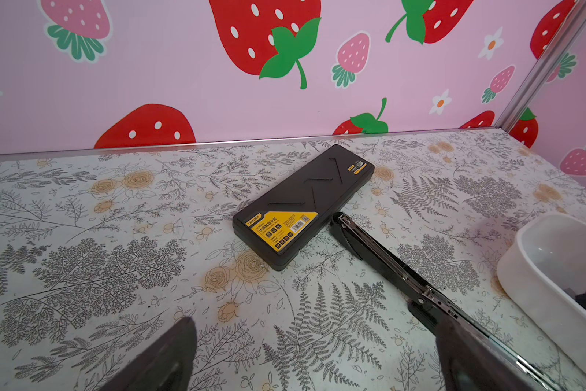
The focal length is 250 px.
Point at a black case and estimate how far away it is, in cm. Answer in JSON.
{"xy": [319, 188], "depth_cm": 37.8}
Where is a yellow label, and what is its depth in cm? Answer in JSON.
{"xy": [278, 228], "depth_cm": 31.4}
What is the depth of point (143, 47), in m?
0.360
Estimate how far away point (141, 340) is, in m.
0.234
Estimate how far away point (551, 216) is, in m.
0.356
